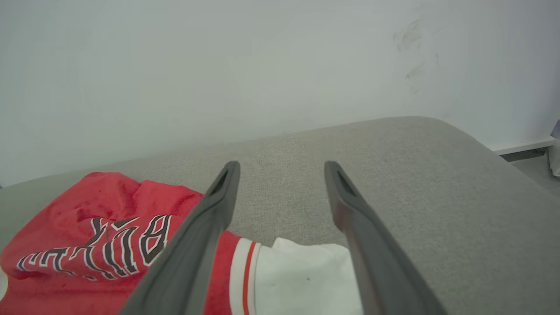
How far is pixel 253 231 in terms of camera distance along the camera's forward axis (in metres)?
0.24

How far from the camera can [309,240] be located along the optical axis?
216 millimetres

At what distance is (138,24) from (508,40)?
0.87 m

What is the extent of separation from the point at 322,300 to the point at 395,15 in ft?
1.83

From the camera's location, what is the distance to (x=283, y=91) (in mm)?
543

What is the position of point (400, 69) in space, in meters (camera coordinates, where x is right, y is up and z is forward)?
(0.303, 0.212, 0.519)

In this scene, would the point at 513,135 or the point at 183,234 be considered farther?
the point at 513,135

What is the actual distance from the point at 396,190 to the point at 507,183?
13.6 cm

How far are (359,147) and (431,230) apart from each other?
16.0cm

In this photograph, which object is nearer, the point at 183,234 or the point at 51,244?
the point at 183,234

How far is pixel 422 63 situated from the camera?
51.1cm

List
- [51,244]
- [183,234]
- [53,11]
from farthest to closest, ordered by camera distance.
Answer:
[53,11] → [51,244] → [183,234]

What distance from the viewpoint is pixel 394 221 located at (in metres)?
0.22

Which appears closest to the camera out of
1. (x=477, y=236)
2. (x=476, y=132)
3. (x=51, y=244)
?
(x=477, y=236)

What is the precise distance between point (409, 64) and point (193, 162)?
1.789ft

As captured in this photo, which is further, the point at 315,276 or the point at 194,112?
the point at 194,112

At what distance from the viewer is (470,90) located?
55.2 centimetres

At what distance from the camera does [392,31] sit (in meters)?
0.47

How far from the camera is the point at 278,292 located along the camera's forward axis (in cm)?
15.8

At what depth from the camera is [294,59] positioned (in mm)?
501

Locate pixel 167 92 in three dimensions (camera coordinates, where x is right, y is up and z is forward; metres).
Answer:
(-0.282, 0.159, 0.537)

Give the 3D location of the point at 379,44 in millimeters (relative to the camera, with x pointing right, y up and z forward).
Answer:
(233, 257, 487)
